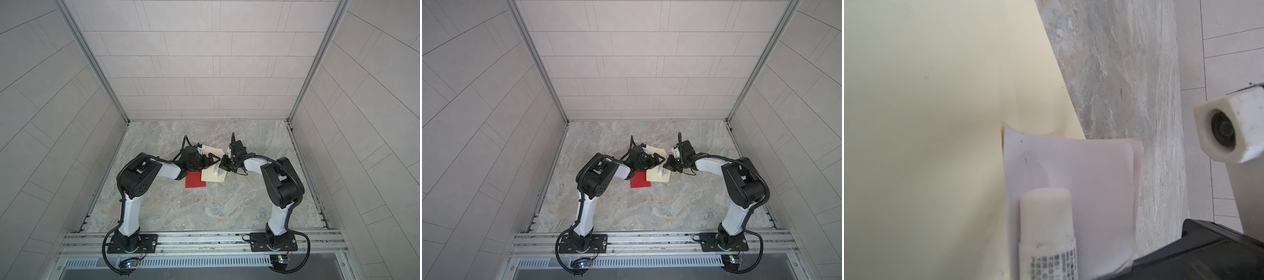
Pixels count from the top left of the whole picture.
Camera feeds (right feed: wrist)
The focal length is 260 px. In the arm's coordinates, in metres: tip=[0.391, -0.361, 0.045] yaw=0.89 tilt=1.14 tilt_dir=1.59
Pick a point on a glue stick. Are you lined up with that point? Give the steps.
Glue stick: at (1046, 260)
Where the gripper would land if lowered straight down: (1035, 265)
Gap right in the image: about 0.003 m
Gap up in the image: about 0.003 m
Image right, in the arm's axes = (cos(yaw), sin(yaw)) = (cos(0.89), sin(0.89)) = (0.629, 0.777)
Image up, in the arm's axes = (-sin(yaw), cos(yaw)) = (-0.777, 0.629)
Move = gap right * image right + gap up * image up = 0.003 * (0.629, 0.777) + 0.003 * (-0.777, 0.629) = (0.000, 0.004) m
Target = tip + move = (0.391, -0.361) + (0.000, 0.004) = (0.391, -0.357) m
Length of the move = sqrt(0.000^2 + 0.004^2) = 0.004 m
Lined up (within 0.02 m)? 0.004 < 0.02, so yes
